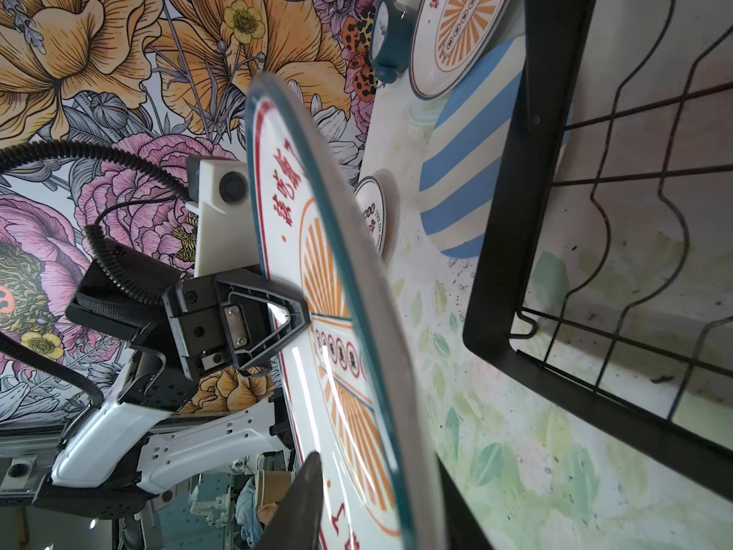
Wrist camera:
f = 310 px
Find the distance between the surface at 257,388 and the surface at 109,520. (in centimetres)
36.8 centimetres
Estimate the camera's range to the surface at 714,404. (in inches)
6.1 inches
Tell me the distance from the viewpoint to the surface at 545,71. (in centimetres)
20.8 centimetres
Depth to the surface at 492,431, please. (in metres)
0.281 metres
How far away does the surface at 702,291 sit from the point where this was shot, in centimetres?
16.4 centimetres
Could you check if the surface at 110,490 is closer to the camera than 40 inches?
Yes
